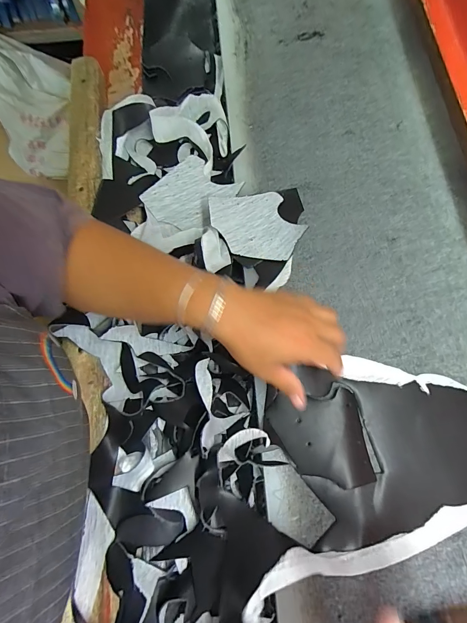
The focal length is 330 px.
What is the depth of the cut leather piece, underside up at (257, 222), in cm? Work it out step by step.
Endpoints: (211, 226), (306, 226)
Actual span ≈ 13.0 cm
Apparent span = 306 − 211 = 95 px
Distance = focal length × actual span ÷ apparent span = 330 × 13.0 ÷ 95 = 45.2 cm
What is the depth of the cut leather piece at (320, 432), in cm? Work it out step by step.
Endpoints: (275, 396), (375, 480)
Actual span ≈ 15.1 cm
Apparent span = √((375 − 275)² + (480 − 396)²) = 131 px
Distance = focal length × actual span ÷ apparent span = 330 × 15.1 ÷ 131 = 38.0 cm
